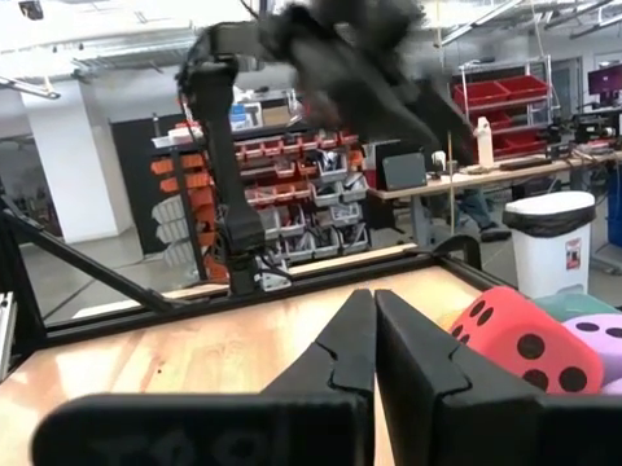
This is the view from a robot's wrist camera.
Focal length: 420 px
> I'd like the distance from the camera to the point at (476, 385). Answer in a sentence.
The distance from the camera to the point at (476, 385) is 0.058 meters.
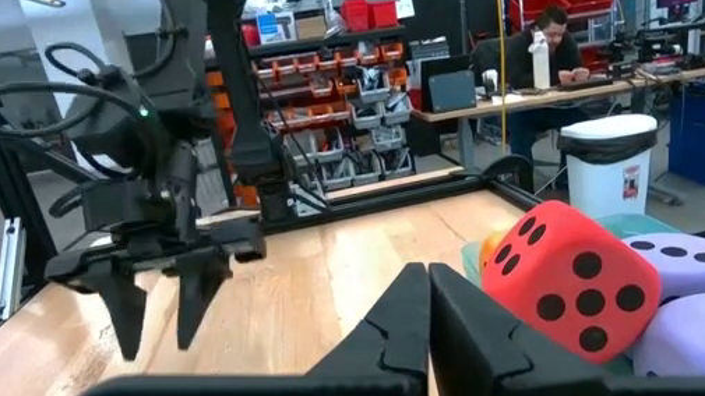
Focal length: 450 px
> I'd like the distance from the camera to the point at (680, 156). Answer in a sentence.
The distance from the camera to the point at (680, 156) is 2.794 meters.
